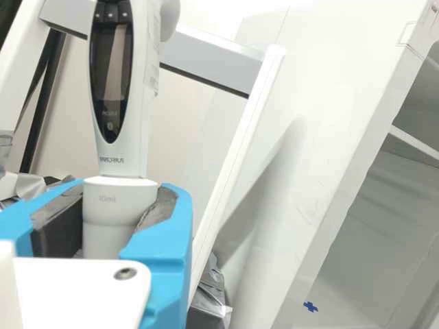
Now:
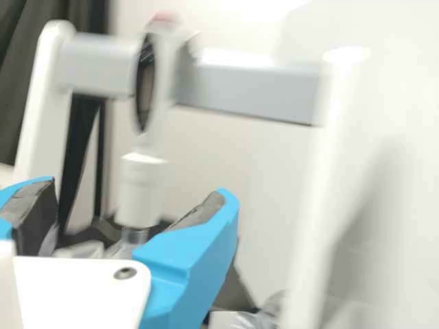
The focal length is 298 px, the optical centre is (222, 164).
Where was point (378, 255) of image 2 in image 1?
[275, 201]
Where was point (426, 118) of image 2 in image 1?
[320, 107]
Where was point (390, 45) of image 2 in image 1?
[310, 55]
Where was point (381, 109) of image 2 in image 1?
[296, 99]
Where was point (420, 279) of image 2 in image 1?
[296, 214]
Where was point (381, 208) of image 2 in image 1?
[282, 168]
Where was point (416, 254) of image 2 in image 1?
[297, 197]
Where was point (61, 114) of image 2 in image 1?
[39, 43]
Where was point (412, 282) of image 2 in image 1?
[292, 216]
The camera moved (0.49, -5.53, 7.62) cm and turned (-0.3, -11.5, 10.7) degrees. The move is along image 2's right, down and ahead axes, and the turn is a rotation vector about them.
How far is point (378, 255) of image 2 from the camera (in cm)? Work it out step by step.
In image 1: (275, 201)
Lens distortion: small
With the camera's turn undone = (275, 201) rotated by (0.3, 11.5, -10.7) degrees = (346, 185)
Parallax in y = 185 − 255 = -70 px
Pixels from centre = 185 − 164 = 21 px
Depth = (focal length × move down − pixels from centre × move ahead) / parallax = (298 × (-5.53) − 21 × 7.62) / (-70) = (-1647.94 − 160.02) / (-70) = -1807.96 / (-70) = 25.8 cm
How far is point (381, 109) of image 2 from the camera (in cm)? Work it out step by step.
In image 1: (296, 99)
Lens distortion: small
With the camera's turn undone = (296, 99) rotated by (0.3, 11.5, -10.7) degrees = (349, 73)
Parallax in y = 73 − 109 = -36 px
Pixels from centre = 73 − 164 = -91 px
Depth = (focal length × move down − pixels from centre × move ahead) / parallax = (298 × (-5.53) − (-91) × 7.62) / (-36) = (-1647.94 − (-693.42)) / (-36) = -954.52 / (-36) = 26.5 cm
